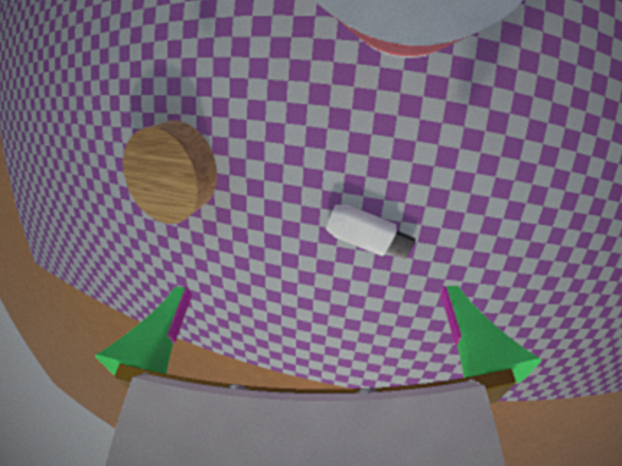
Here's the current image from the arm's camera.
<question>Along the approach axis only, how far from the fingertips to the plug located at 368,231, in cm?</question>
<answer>4</answer>
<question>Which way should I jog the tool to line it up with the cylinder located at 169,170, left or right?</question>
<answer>left</answer>
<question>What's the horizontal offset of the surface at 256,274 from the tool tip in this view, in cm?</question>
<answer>left 4</answer>
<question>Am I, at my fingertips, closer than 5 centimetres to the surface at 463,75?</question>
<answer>No</answer>
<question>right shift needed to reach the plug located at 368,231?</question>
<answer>Yes</answer>
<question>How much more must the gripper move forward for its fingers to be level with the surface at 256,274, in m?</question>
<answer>0.06</answer>
